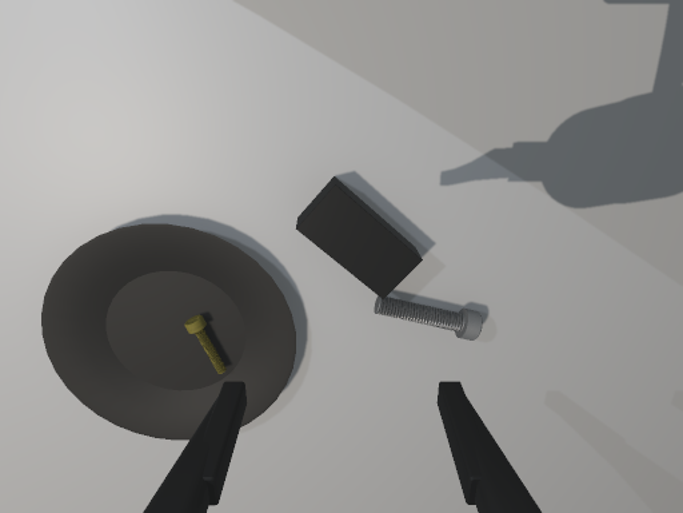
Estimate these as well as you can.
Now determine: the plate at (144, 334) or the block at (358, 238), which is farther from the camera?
the plate

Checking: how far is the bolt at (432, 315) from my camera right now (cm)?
Around 36.3 cm.

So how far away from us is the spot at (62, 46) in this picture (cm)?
The camera is 29.7 cm from the spot at (62, 46).

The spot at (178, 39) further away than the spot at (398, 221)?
No

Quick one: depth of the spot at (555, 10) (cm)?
The depth is 30.2 cm.

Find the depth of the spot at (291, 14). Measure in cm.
Maybe 29.6 cm.

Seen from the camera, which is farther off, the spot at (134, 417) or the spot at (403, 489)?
I'd go with the spot at (403, 489).

